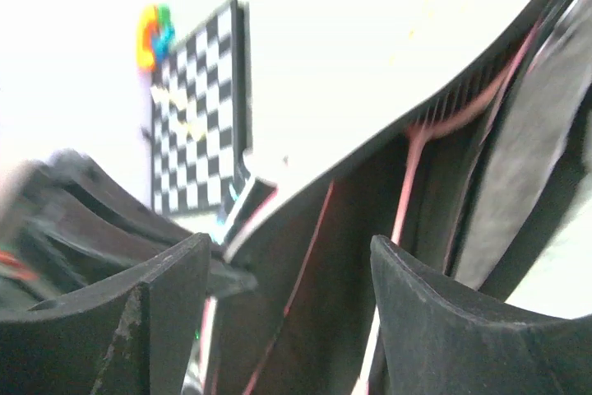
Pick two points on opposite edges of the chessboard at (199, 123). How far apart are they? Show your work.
Actual span ≈ 31.0 cm
Endpoints: (198, 27), (200, 211)
Apparent span = √((200 - 198)² + (211 - 27)²) = 184 px
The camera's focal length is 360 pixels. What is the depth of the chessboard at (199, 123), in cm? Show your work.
Distance from the camera = focal length · actual span / apparent span = 360 · 31.0 / 184 = 60.7 cm
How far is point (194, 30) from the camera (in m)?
0.611
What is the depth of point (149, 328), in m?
0.089
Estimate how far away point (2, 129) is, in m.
0.127
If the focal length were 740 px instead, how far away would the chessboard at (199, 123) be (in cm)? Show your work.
Distance from the camera = focal length · actual span / apparent span = 740 · 31.0 / 184 = 124.7 cm
